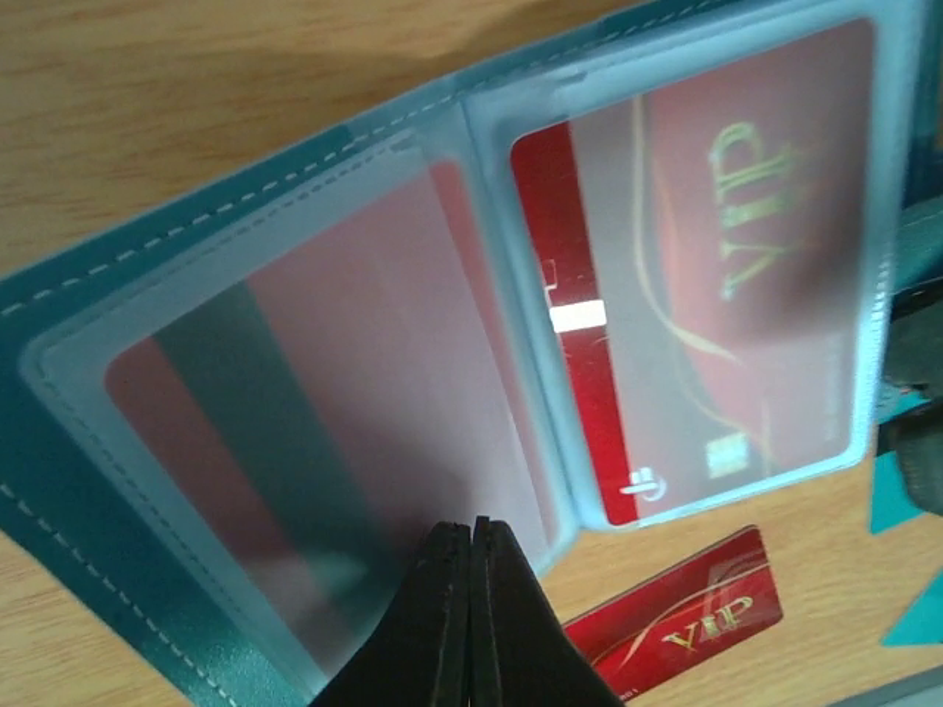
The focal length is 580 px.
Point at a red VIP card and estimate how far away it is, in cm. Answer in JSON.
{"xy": [696, 206], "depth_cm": 8.8}
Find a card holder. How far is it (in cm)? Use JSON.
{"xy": [385, 335], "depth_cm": 8.4}
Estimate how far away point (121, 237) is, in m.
0.081
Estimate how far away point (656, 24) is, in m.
0.084
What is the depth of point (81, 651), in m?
0.124
